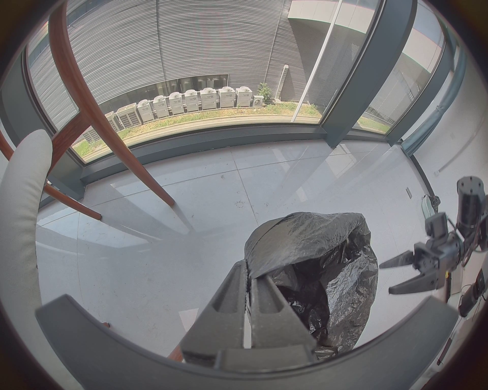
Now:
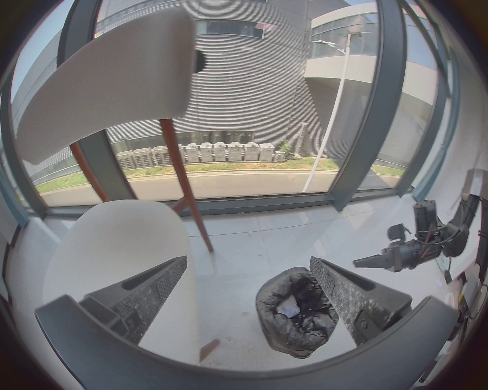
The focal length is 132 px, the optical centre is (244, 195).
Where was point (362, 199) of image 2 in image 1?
[355, 139]
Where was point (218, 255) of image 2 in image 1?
[183, 208]
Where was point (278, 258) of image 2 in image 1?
[264, 203]
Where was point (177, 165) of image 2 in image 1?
moved
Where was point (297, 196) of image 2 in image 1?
[283, 126]
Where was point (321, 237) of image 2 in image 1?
[314, 176]
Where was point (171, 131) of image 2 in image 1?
moved
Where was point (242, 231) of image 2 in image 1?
[213, 172]
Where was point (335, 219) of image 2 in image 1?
[328, 155]
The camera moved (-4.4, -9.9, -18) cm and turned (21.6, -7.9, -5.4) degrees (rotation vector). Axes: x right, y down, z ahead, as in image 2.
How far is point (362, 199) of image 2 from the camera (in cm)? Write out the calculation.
In image 1: (355, 139)
Lens distortion: too large to triangulate
Depth by eye ≈ 102.5 cm
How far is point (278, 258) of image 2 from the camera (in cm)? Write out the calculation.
In image 1: (264, 203)
Lens distortion: too large to triangulate
Depth by eye ≈ 62.6 cm
